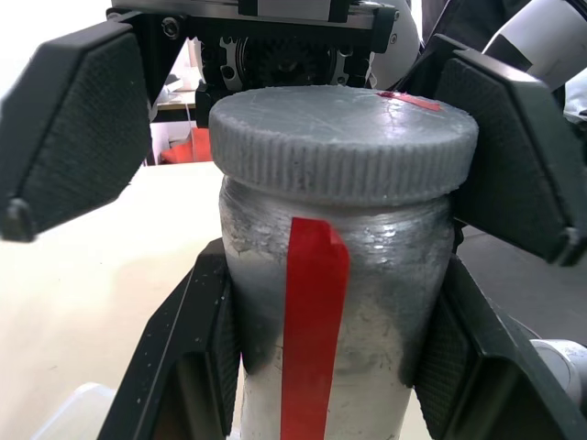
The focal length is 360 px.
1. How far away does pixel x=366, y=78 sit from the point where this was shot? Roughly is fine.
0.13 m.
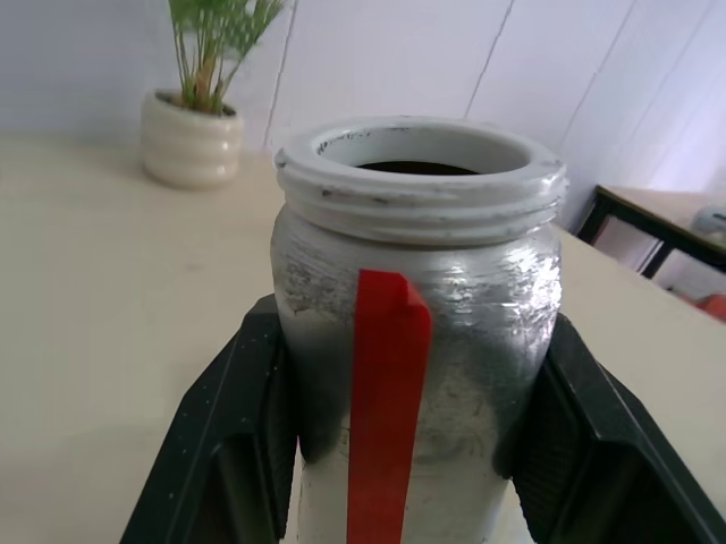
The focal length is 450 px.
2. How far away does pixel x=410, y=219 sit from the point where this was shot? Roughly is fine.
0.06 m.
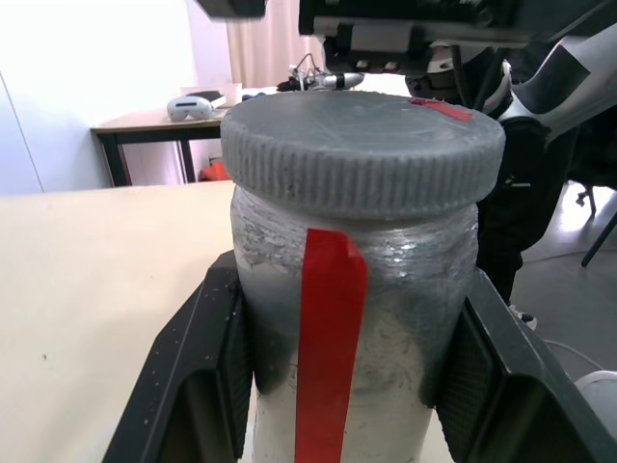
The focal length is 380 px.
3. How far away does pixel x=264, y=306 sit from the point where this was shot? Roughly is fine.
0.07 m.
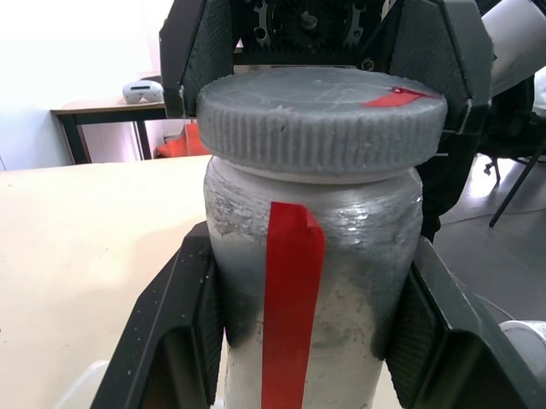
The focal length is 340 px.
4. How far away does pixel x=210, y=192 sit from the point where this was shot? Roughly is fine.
0.07 m.
